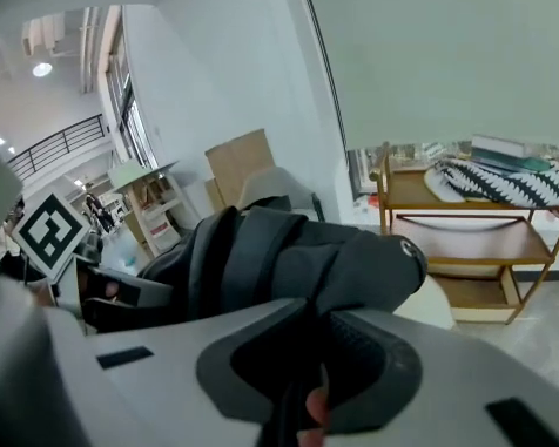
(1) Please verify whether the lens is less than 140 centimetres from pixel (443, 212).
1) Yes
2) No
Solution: 1
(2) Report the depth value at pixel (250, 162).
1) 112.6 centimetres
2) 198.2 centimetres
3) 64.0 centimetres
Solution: 1
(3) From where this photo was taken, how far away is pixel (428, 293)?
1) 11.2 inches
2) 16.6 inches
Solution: 2
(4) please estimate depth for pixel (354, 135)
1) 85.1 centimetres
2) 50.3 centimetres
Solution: 1
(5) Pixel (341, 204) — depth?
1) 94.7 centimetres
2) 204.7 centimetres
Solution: 1
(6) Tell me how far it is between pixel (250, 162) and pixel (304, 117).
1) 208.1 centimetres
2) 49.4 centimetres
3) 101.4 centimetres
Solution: 2
